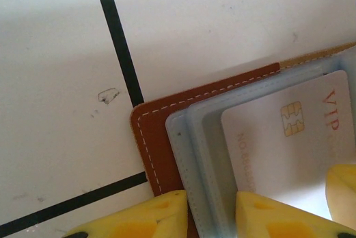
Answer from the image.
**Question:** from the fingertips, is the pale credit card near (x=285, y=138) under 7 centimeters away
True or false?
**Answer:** true

